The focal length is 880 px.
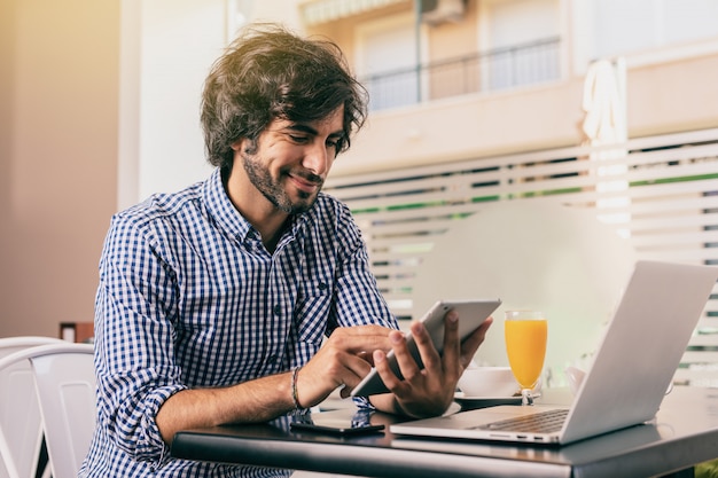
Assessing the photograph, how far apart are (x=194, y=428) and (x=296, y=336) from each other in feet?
1.51

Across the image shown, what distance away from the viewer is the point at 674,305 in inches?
39.9

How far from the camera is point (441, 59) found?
18.5 feet

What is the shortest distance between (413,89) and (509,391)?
4.16 metres

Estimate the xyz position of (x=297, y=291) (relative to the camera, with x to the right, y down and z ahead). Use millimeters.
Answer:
(-111, 96, 1592)

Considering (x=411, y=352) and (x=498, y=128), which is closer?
(x=411, y=352)

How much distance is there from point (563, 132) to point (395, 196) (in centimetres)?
90

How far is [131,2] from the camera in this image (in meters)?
3.74

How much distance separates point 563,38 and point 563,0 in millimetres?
290

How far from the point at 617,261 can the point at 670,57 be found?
0.91 metres

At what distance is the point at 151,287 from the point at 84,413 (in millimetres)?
404

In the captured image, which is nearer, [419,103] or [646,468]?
[646,468]

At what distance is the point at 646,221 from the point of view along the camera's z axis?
3.52m

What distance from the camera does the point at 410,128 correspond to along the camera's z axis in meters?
4.54

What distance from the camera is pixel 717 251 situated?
3344 millimetres

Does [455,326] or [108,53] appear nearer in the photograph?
[455,326]

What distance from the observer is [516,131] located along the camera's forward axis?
13.3 feet

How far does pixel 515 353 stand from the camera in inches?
55.8

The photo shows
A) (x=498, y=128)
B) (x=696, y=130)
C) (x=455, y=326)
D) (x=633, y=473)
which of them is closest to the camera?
(x=633, y=473)

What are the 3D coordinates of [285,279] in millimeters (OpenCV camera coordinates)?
(-132, 71, 1562)

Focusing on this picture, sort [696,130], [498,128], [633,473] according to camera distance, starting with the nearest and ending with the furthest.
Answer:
[633,473] < [696,130] < [498,128]

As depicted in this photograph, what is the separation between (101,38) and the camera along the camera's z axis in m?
3.68

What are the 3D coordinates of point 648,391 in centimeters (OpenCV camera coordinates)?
(35, 19, 107)
